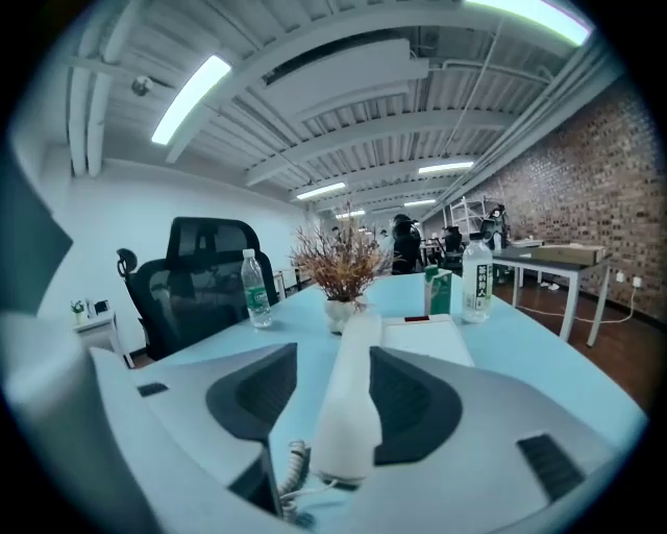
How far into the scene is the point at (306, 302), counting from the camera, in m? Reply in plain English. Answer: 0.61 metres or so.
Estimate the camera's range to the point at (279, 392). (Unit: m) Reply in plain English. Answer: Around 0.08 metres.
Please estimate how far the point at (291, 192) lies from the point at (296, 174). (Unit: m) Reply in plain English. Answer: Roughly 0.83 metres.
